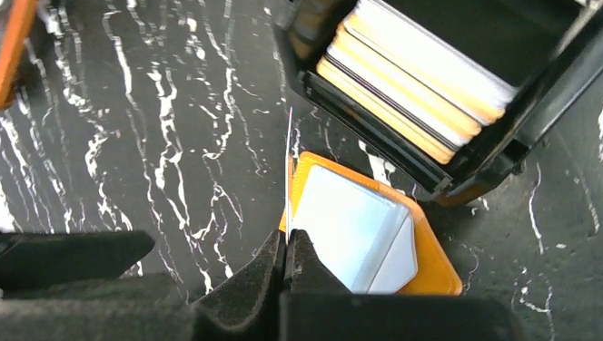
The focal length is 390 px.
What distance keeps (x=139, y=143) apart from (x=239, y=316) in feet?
1.119

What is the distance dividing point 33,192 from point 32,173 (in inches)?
1.22

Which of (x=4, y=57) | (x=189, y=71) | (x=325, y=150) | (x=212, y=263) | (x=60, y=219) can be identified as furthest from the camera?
(x=60, y=219)

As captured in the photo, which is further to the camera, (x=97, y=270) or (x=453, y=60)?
(x=97, y=270)

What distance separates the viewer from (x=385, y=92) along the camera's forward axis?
20.1cm

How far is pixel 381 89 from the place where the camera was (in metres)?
0.201

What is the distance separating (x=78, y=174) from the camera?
0.445 m

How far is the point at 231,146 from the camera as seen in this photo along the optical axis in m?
0.319

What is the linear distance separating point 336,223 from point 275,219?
6.3cm

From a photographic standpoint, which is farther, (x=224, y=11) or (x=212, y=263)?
(x=212, y=263)

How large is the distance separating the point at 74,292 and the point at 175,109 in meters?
0.186

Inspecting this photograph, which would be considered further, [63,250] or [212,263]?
[212,263]

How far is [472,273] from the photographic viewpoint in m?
0.247

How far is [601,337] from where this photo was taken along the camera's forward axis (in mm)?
218

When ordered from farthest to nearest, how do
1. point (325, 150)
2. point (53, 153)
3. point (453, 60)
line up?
1. point (53, 153)
2. point (325, 150)
3. point (453, 60)

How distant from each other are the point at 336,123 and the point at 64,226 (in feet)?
1.342

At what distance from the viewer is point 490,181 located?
159 mm

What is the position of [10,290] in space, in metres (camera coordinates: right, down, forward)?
(-0.166, 0.069, 0.222)

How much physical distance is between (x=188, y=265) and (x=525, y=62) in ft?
1.108

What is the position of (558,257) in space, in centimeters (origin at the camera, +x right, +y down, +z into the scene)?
(14.8, 5.0, 21.8)

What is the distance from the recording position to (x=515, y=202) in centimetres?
22.3

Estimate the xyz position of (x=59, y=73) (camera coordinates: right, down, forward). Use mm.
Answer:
(-246, -99, 408)

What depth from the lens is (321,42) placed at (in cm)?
20.4
